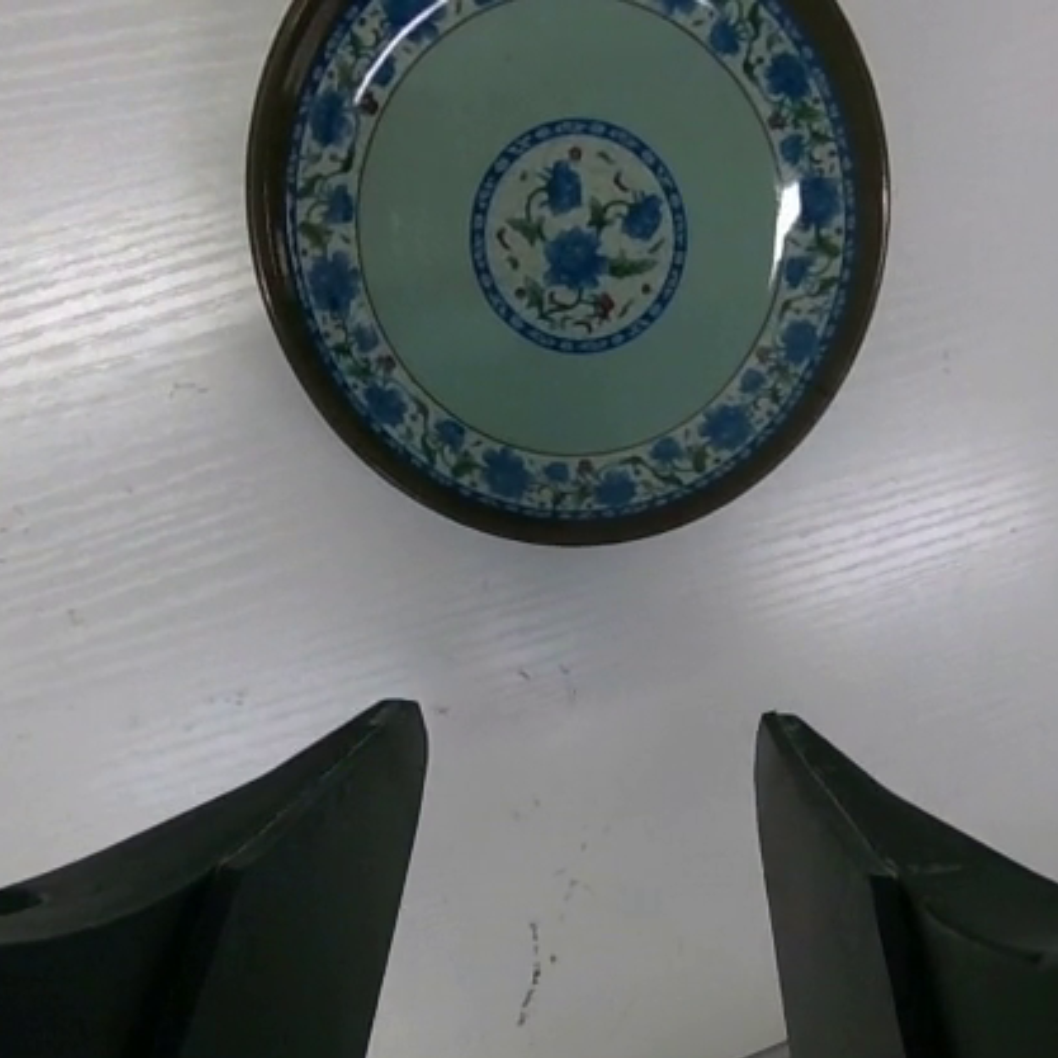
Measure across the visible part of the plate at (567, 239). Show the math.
Actual size ~ 14.6 cm
Opposite edges: (260, 271), (879, 271)
Apparent size = 879 - 260 = 619 px
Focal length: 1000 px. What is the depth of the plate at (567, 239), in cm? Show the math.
Distance = focal length * actual size / apparent size = 1000 * 14.6 / 619 = 23.6 cm
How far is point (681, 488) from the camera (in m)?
0.26
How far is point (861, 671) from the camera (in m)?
0.31
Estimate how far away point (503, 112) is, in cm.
22.6
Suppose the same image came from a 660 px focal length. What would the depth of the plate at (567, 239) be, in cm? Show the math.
Distance = focal length * actual size / apparent size = 660 * 14.6 / 619 = 15.6 cm
